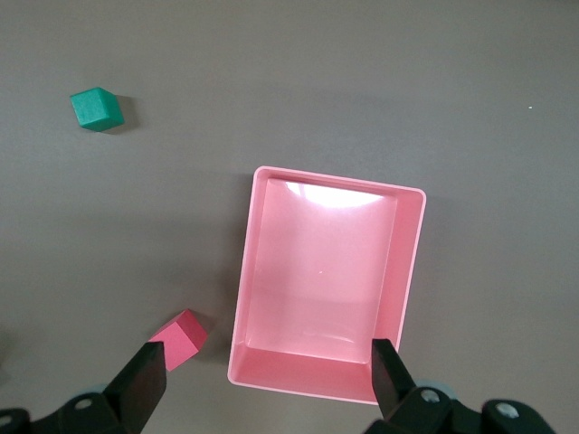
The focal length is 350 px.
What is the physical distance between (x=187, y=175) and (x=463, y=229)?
0.468 m

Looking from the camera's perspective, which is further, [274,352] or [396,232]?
[274,352]

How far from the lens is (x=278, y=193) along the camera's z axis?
1.900ft

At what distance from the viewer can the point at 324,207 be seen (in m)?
0.579

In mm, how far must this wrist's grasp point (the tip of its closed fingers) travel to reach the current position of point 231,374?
391

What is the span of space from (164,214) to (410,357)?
0.489 m

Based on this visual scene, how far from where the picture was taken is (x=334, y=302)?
0.595 m

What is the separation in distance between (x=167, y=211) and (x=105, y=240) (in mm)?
121

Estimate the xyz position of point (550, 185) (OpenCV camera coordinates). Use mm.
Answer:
(427, -54, 571)

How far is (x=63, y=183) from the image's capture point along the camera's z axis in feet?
1.925

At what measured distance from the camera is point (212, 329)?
60.7 cm

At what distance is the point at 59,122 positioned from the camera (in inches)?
22.71

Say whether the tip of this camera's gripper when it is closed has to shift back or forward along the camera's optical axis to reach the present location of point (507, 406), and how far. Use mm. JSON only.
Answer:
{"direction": "back", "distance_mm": 68}

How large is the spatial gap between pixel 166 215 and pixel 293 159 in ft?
0.763

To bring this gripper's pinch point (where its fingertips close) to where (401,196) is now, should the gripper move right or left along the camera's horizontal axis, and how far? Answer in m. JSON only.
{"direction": "right", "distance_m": 0.184}

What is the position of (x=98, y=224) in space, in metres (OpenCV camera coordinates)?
(-0.330, 0.011, 0.593)

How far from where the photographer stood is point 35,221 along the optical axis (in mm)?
594

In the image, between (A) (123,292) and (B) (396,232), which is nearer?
(B) (396,232)

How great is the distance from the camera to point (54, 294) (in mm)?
606

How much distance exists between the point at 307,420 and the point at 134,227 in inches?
17.92

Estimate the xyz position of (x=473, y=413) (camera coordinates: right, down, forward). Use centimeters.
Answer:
(5.5, 5.9, 10.4)

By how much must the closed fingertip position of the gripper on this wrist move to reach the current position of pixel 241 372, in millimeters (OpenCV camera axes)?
(-66, 176, 368)

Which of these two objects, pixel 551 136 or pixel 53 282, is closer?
pixel 551 136

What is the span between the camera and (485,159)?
1.868ft

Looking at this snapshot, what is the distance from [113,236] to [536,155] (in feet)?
2.356
